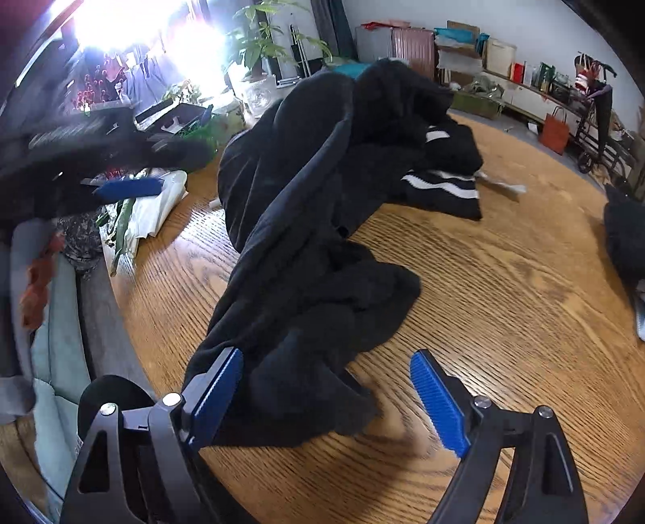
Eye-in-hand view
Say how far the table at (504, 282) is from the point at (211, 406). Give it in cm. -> 22.7
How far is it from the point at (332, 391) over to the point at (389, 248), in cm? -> 13.2
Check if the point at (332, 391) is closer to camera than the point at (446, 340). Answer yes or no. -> yes
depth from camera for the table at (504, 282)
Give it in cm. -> 17.4
